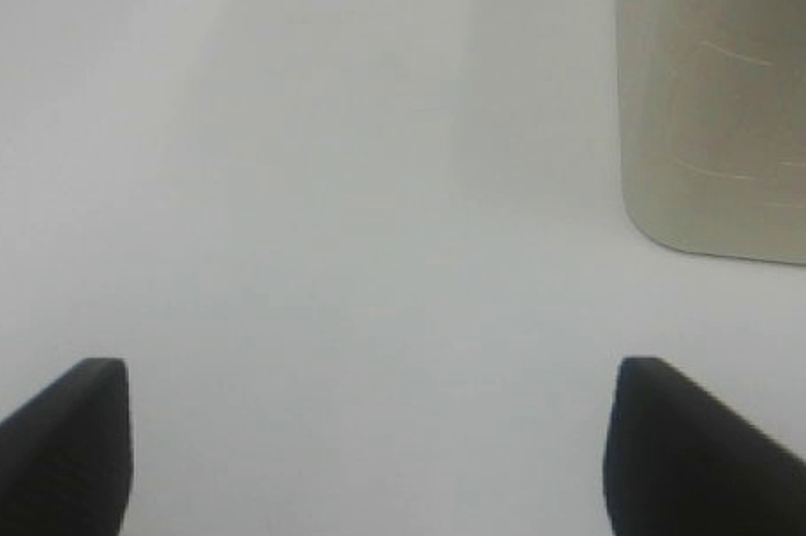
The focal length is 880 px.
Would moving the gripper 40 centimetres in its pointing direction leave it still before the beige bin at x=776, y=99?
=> No.
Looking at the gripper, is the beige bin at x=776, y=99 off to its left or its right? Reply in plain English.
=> The side of the gripper that the beige bin at x=776, y=99 is on is the right.
